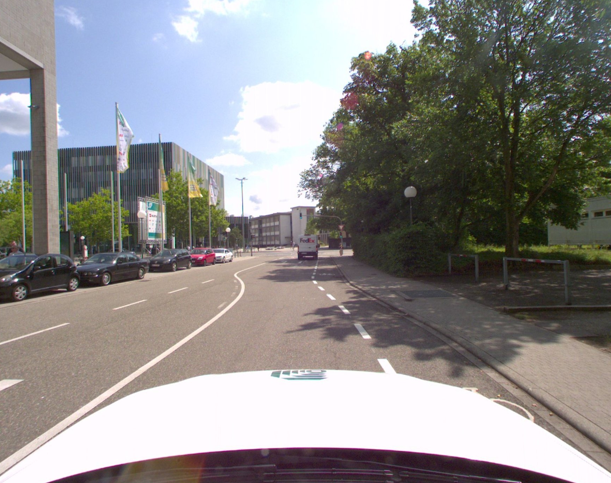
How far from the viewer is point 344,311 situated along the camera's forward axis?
769 cm

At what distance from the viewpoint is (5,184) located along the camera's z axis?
49539 millimetres

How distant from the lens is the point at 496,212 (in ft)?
54.3

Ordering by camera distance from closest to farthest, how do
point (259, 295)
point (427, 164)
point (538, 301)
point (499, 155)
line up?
point (538, 301), point (259, 295), point (427, 164), point (499, 155)

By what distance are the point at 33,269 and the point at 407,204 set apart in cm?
1952

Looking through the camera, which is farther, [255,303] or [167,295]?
[167,295]

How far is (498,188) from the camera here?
14.7m

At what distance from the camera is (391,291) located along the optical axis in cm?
1045

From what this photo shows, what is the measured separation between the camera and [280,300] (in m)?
9.32

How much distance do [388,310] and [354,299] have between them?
1.84 m

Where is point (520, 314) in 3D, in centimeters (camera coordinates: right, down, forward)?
(397, 134, 646)

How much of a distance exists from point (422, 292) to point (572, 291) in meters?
3.56

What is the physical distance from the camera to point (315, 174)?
119ft

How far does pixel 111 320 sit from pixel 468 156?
13279 mm

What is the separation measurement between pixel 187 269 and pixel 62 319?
1734 cm

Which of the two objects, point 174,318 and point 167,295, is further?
point 167,295

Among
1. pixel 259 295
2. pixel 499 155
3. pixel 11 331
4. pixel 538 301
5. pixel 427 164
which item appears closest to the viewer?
pixel 11 331

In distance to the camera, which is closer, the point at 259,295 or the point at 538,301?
the point at 538,301

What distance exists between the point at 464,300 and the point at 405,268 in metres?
6.02

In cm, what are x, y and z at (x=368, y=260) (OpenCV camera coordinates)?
(448, 133, 2469)

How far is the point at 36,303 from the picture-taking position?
978 centimetres

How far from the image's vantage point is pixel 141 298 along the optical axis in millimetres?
10226

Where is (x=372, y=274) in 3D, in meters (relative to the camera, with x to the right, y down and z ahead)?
(3.16, 1.53, 16.32)
